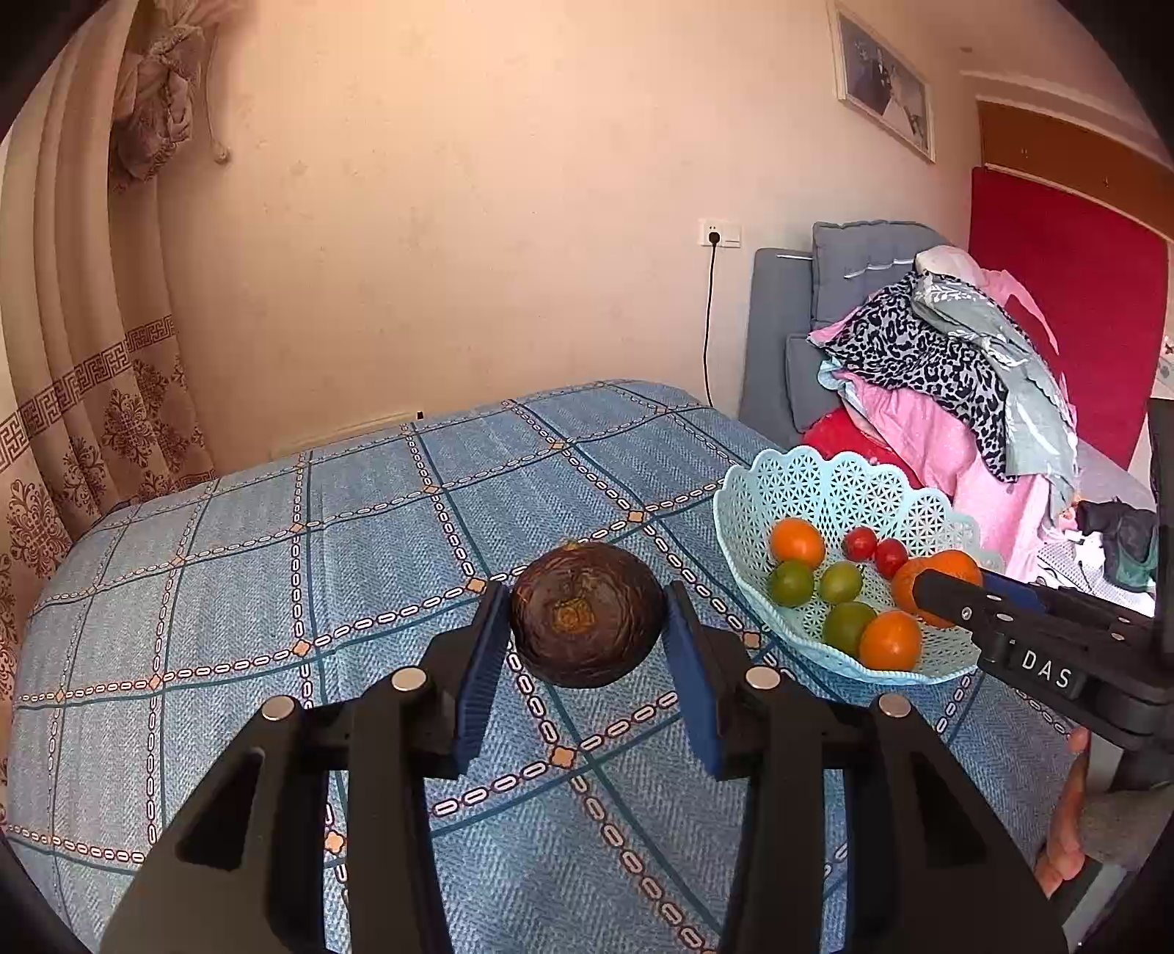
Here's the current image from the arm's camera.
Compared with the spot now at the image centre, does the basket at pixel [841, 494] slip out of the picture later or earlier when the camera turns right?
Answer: later
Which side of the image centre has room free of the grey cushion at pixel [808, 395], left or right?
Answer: left
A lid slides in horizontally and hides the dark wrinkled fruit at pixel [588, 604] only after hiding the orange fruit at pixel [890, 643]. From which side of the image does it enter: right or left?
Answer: right
